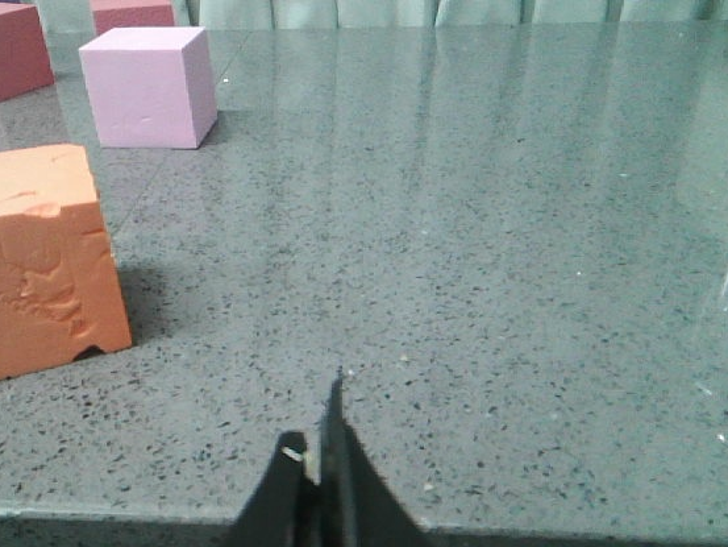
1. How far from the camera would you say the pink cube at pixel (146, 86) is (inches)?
Looks like 15.4 in.
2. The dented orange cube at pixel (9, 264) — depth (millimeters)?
About 207 mm.
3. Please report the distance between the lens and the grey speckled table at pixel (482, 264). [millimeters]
Roughly 281 mm.
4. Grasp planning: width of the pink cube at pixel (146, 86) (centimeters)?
Around 8.4 cm, I'd say.
